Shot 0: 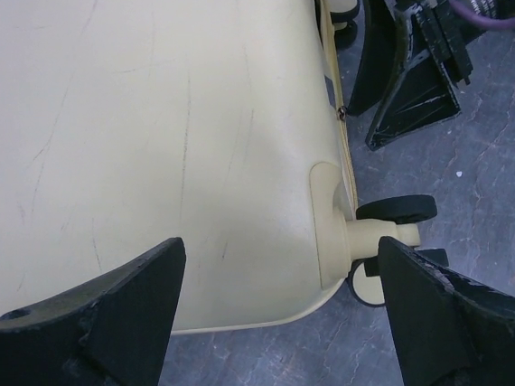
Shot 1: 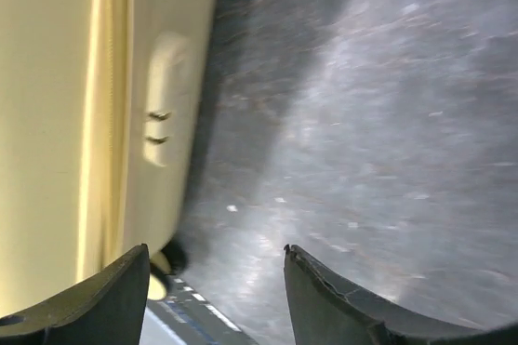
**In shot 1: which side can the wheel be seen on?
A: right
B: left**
B

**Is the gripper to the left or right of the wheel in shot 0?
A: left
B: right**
A

